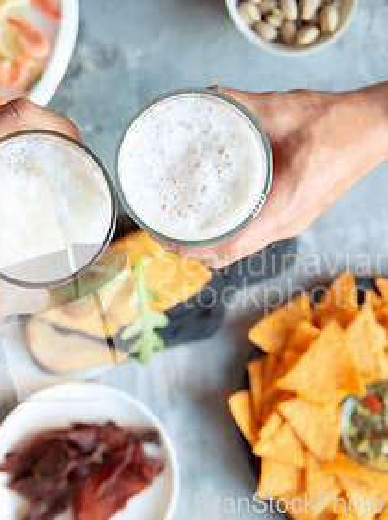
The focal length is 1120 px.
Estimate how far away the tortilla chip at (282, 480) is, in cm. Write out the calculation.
Edges: (259, 477), (303, 477)
Physical size ~ 4.0 cm
Size in the image = 303 - 259 = 44 px
Distance = focal length * physical size / size in the image = 1120 * 4.0 / 44 = 101.8 cm
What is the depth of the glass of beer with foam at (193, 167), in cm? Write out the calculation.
Edges: (114, 167), (272, 167)
Physical size ~ 11.2 cm
Size in the image = 272 - 114 = 158 px
Distance = focal length * physical size / size in the image = 1120 * 11.2 / 158 = 79.4 cm
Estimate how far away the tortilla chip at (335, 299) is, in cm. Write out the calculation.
Edges: (353, 275), (315, 324)
Physical size ~ 5.7 cm
Size in the image = sqrt((353 - 315)**2 + (324 - 275)**2) = 62 px
Distance = focal length * physical size / size in the image = 1120 * 5.7 / 62 = 103.0 cm
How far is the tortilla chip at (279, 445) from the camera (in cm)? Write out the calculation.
Edges: (253, 448), (303, 448)
Physical size ~ 4.5 cm
Size in the image = 303 - 253 = 50 px
Distance = focal length * physical size / size in the image = 1120 * 4.5 / 50 = 100.8 cm
